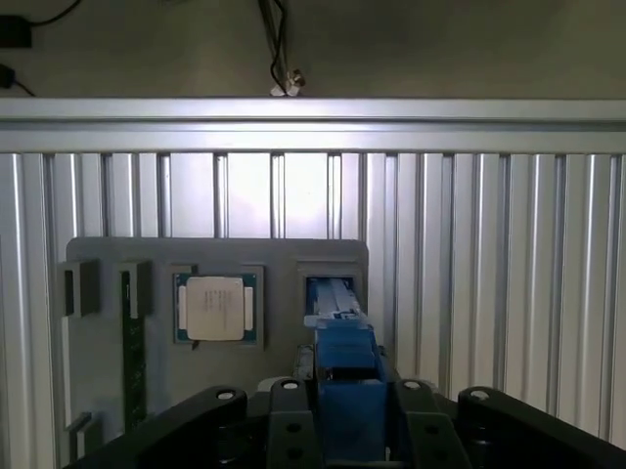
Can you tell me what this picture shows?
A black gripper reaches toward a grey holder with computer parts and a blue object in it, set on a ridged metal surface.

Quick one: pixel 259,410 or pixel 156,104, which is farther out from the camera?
Pixel 156,104.

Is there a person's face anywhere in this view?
No, there is no face in view.

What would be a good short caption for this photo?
Gripper over a computer parts holder

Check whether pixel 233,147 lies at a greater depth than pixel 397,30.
No.

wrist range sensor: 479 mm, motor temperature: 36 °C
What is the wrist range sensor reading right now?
The wrist range sensor reads 479 mm.

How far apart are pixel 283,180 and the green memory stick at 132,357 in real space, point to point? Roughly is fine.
0.16 meters.

